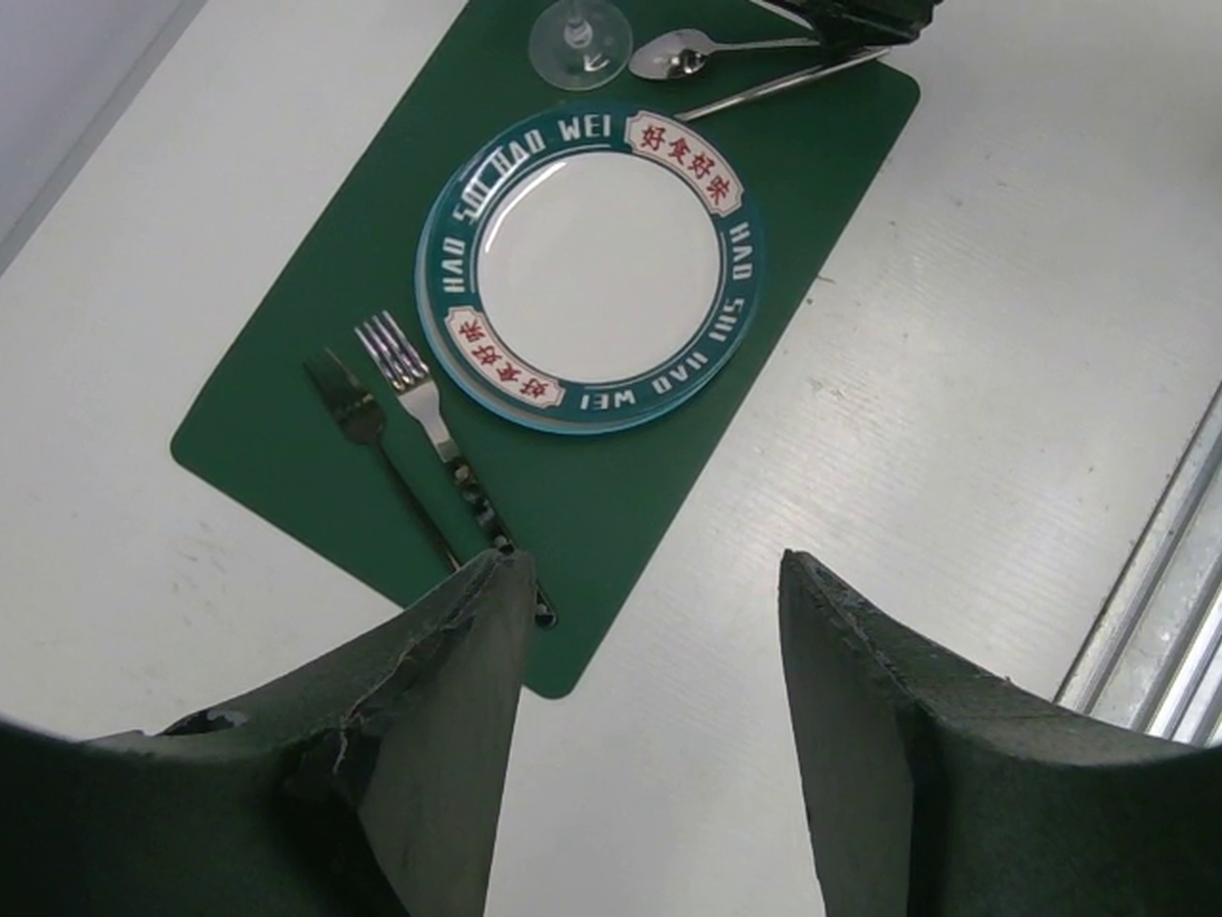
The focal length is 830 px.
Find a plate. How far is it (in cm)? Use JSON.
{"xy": [589, 249], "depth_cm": 50.5}
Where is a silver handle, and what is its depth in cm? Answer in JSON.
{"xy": [699, 113], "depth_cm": 52.2}
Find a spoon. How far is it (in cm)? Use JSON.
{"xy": [673, 56], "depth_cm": 52.6}
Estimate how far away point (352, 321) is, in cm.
50.8
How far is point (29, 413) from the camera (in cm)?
50.6
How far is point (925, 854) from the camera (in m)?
0.07
